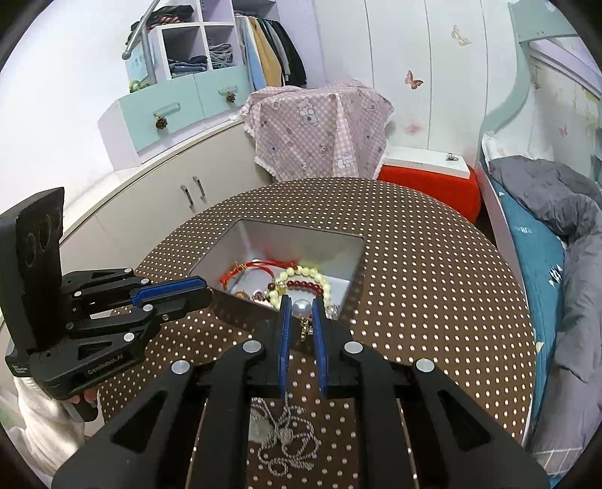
The point at 259,135 or the point at 364,331, farther from camera?
the point at 259,135
Which is closer to where the photo was taken from, the point at 251,187 or the point at 392,145?
the point at 251,187
Is the point at 265,327 or is the point at 462,172 the farther one from the camera?
the point at 462,172
What's the distance to the point at 265,124 from the camera position?
39.2 in
Measure the point at 462,172 to the point at 364,331, straight line.
51.7 in
